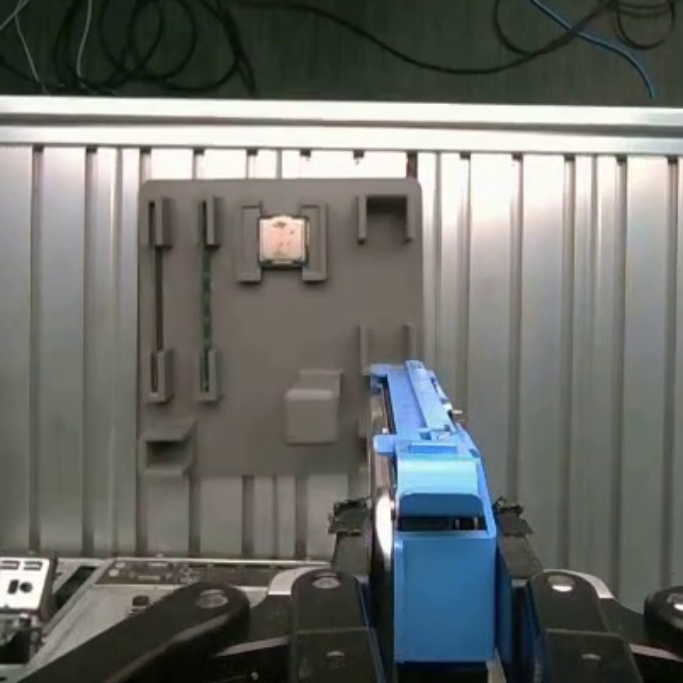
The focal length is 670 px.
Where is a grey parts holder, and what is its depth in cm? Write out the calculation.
Pixel: (281, 287)
Endpoints: (281, 180), (281, 473)
Span in the image = 473 − 180 = 293 px
Actual span ≈ 21.5 cm
Distance = focal length × actual span ÷ span in the image = 670 × 21.5 ÷ 293 = 49.2 cm
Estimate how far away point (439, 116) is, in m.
0.502
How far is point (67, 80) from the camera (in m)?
1.324
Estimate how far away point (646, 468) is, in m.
0.508
